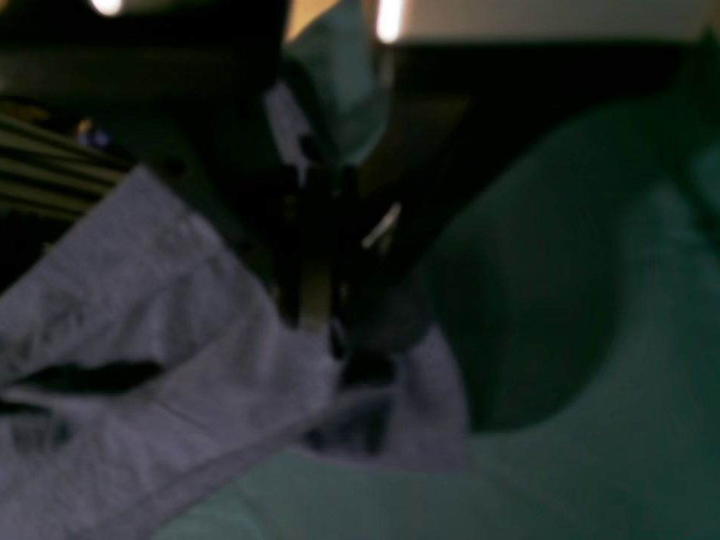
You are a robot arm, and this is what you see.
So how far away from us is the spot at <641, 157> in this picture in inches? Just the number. 5.9
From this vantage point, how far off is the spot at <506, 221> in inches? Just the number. 6.5
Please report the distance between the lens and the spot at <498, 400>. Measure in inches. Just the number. 6.3
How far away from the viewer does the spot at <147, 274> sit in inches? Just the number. 10.2
